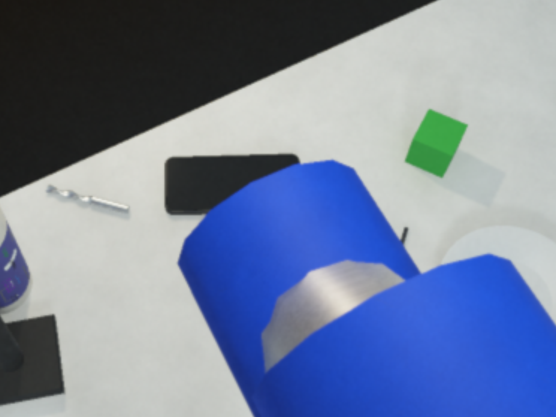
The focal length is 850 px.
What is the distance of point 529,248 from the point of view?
0.90 metres

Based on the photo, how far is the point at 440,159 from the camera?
3.027 feet

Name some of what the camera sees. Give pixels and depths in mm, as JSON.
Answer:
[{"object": "block", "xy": [435, 142], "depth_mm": 916}, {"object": "phone", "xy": [214, 178], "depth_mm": 922}]

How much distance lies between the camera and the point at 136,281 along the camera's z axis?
86.6 cm

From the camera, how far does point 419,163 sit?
0.95 metres

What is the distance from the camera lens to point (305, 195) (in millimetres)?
411

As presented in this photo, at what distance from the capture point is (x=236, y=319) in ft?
1.32

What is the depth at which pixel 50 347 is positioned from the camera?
809 millimetres

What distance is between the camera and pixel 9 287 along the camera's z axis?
0.80 m
